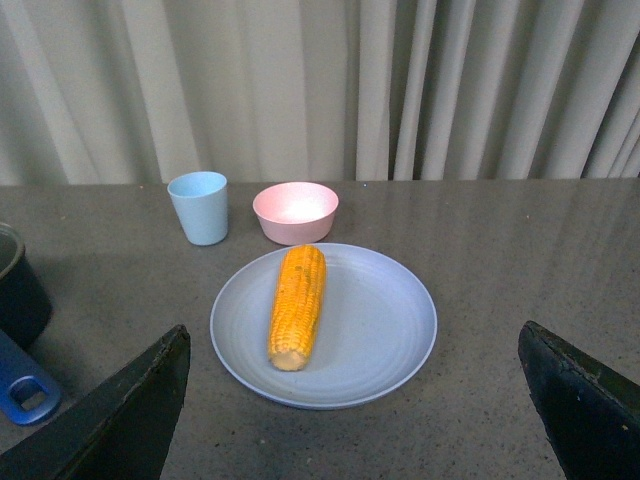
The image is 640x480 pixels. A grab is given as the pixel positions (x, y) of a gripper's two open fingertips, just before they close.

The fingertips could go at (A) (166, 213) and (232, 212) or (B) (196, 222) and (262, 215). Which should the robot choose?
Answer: A

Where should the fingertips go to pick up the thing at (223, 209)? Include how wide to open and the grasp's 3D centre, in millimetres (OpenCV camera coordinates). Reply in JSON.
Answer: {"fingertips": [[167, 218], [234, 210]], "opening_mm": 86, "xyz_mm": [-156, -40, 522]}

